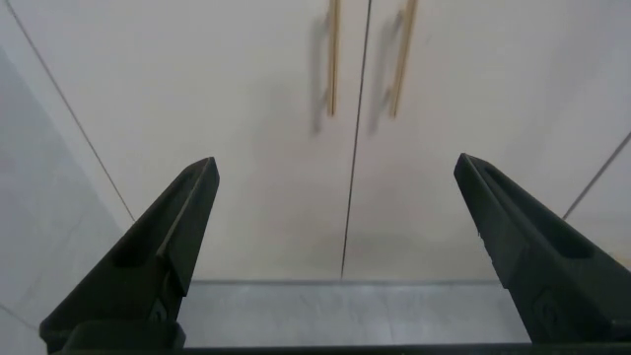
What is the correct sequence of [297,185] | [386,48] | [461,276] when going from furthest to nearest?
[461,276], [297,185], [386,48]

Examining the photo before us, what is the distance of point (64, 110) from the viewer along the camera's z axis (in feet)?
1.421

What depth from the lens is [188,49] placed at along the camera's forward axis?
0.364 metres

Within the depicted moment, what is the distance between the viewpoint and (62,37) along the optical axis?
1.167 ft

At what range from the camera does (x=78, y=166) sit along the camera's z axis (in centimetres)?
50.4

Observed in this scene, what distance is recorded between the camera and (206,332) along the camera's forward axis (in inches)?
29.09

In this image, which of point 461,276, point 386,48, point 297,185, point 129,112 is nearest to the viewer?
point 386,48

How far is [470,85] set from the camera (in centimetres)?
40.2

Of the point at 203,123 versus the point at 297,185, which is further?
the point at 297,185

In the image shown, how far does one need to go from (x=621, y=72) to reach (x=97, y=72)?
0.643m

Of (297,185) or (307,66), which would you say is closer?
(307,66)

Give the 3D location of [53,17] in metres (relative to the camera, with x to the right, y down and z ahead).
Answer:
(-0.274, -0.172, 0.339)

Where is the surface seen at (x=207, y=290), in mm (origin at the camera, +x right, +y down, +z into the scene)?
(-261, 273, 795)

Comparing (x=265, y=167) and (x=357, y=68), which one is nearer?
(x=357, y=68)

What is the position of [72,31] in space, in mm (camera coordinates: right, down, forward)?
(-262, -162, 349)

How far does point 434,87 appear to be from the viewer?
403 mm

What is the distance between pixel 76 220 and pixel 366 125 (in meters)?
0.472

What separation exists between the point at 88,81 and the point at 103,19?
0.092m

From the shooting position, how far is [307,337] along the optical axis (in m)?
0.735

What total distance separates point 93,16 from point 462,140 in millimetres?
479

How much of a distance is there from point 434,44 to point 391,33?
5.3 cm

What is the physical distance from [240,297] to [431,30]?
0.697 metres

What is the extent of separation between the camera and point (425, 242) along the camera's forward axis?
0.640 meters
